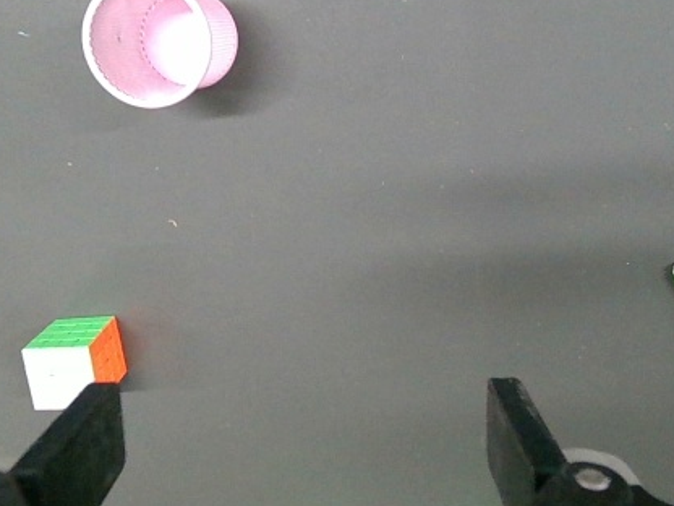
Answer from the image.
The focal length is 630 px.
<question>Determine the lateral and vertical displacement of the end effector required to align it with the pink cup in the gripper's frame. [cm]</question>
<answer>14.0 centimetres to the left; 14.8 centimetres up</answer>
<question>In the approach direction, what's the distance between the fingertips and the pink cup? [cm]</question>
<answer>about 34.9 centimetres</answer>
